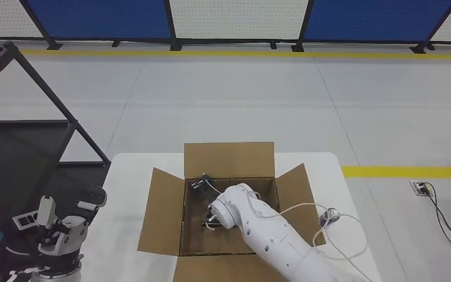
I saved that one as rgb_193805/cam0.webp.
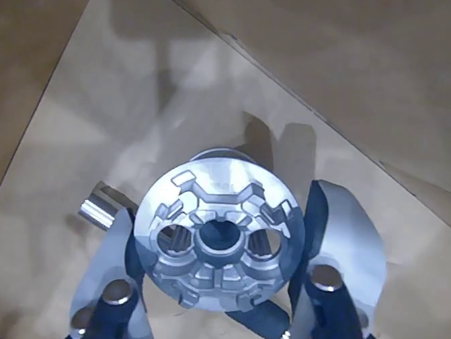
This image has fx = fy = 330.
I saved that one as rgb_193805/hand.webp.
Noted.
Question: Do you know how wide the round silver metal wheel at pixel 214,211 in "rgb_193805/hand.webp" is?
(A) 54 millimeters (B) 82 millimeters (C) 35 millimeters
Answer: A

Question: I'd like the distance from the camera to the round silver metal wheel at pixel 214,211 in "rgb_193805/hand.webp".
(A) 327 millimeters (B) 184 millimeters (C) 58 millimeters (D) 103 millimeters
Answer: D

